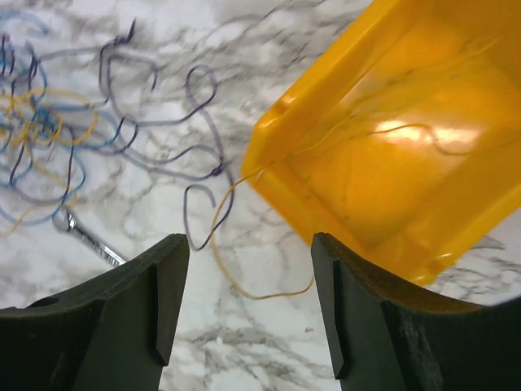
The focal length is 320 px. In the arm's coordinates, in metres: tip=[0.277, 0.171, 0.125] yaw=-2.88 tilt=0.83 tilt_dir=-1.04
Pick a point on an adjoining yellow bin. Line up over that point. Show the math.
Adjoining yellow bin: at (387, 152)
Going straight down, the gripper lands at: (284, 217)
Error right in the image ≈ 0.069 m
Error up in the image ≈ 0.044 m
Image right, in the arm's axes = (cos(yaw), sin(yaw)) = (cos(-2.88), sin(-2.88)) = (-0.966, -0.259)
Image up, in the arm's axes = (-sin(yaw), cos(yaw)) = (0.259, -0.966)
Move = error right × image right + error up × image up = 0.069 × (-0.966, -0.259) + 0.044 × (0.259, -0.966) = (-0.055, -0.060) m
Goal = tip + move = (0.277, 0.171) + (-0.055, -0.060) = (0.222, 0.111) m
Distance to move = √((-0.055)² + (-0.060)²) = 0.081 m
Already lined up (within 0.02 m)? 0.081 ≥ 0.02, so no
